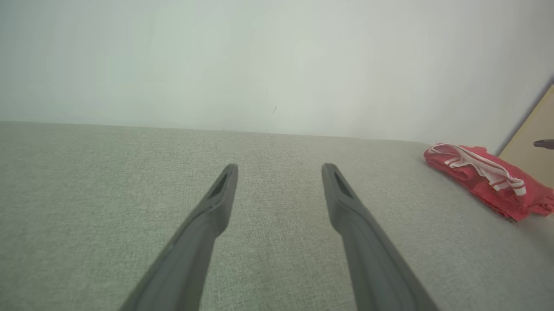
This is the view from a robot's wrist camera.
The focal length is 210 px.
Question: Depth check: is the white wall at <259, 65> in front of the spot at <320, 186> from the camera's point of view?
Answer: No

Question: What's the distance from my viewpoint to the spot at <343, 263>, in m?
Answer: About 0.170 m

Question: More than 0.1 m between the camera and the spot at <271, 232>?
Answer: Yes

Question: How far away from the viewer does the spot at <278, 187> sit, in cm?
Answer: About 23.3 cm

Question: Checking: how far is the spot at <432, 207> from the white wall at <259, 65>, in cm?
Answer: About 41.4 cm

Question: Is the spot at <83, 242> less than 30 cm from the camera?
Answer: Yes

